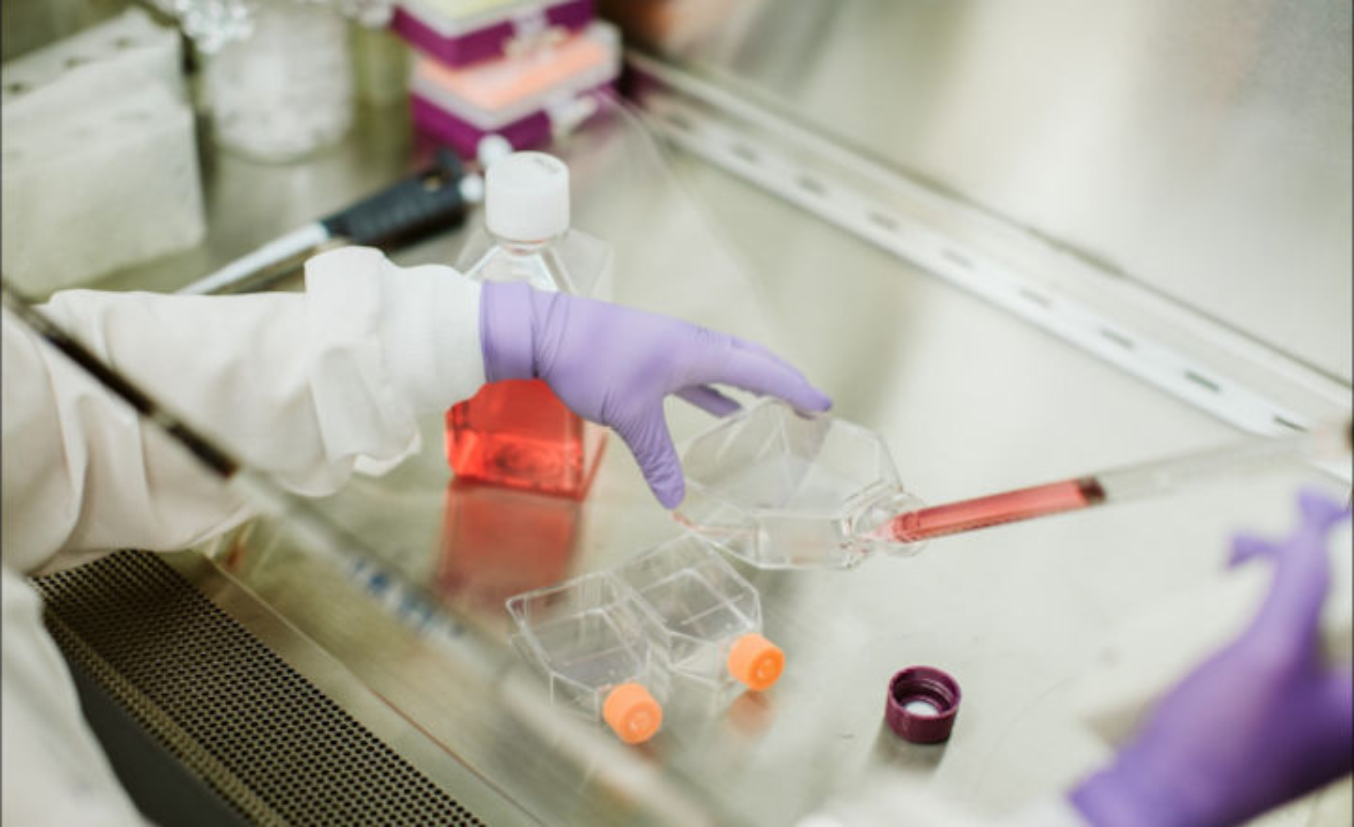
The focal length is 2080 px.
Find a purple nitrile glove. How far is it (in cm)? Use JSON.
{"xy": [627, 369], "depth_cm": 91.9}
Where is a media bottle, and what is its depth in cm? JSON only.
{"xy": [529, 408], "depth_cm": 98.4}
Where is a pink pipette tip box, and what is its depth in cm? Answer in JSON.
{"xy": [512, 91], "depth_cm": 117.8}
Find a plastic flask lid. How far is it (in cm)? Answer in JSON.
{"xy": [527, 196], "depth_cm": 91.2}
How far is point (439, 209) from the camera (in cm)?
114.3
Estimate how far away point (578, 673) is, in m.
0.905
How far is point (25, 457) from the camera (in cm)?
83.2
